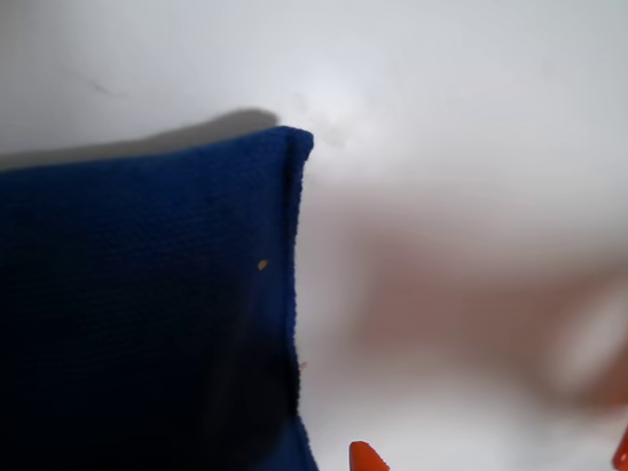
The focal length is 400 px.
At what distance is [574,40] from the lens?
0.109 meters

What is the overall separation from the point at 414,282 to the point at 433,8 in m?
0.072

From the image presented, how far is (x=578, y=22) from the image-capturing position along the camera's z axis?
108 millimetres

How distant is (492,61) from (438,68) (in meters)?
0.015

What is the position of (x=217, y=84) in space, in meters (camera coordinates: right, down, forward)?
(-0.022, -0.034, 0.093)

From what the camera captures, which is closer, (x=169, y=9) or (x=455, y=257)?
(x=169, y=9)

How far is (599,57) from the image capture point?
0.367 ft

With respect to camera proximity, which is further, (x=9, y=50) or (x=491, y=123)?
(x=491, y=123)

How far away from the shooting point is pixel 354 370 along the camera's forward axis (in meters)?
0.125

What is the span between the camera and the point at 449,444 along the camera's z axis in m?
0.148

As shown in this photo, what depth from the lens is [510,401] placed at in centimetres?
14.8

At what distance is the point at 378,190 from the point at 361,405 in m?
0.072

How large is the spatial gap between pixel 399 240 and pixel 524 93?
51 millimetres

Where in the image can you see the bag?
(122,331)

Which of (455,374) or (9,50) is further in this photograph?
(455,374)

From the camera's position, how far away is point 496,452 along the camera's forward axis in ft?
0.510

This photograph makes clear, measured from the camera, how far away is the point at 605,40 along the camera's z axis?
0.111 m

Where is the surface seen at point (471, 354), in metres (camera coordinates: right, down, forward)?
(0.054, 0.041, 0.136)
